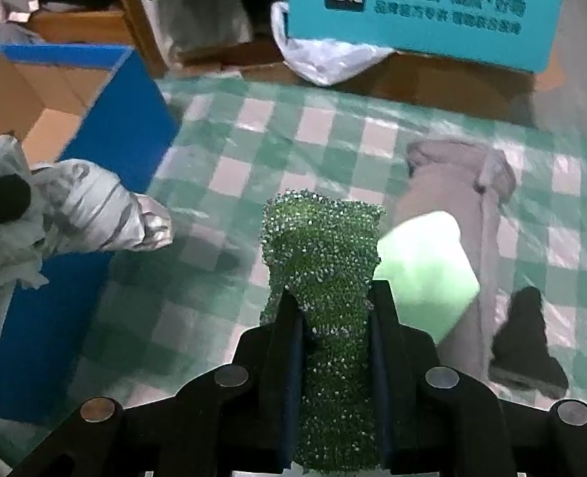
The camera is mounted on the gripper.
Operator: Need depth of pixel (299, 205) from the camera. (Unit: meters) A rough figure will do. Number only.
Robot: 0.13
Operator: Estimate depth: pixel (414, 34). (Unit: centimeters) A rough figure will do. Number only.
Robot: 48
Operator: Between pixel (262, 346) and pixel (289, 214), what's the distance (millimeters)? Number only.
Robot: 46
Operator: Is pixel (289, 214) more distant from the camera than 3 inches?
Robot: Yes.
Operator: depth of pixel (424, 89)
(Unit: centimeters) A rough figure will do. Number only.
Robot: 57
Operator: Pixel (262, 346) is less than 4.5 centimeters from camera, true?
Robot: No.
